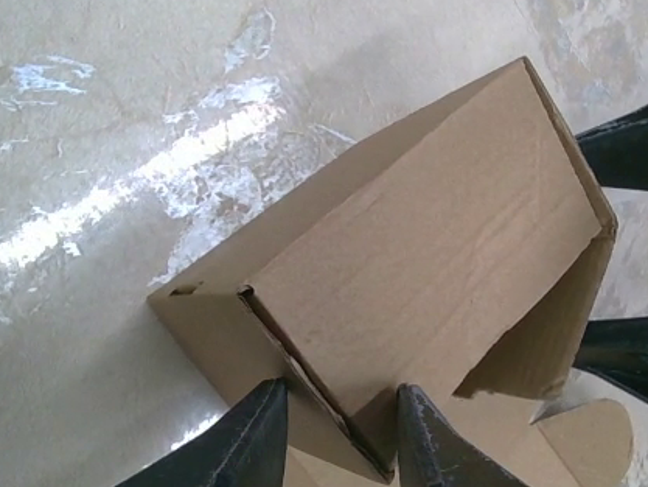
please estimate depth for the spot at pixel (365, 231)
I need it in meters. 0.145 m or so.
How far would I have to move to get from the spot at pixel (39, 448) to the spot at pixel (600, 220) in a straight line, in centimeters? Approximately 19.3 cm.
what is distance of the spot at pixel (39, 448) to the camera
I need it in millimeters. About 198 mm.
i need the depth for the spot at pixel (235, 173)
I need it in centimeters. Somewhere near 23.8 cm.
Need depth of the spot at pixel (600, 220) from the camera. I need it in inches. It's 7.2 in away.
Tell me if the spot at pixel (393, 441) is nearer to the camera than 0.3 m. yes
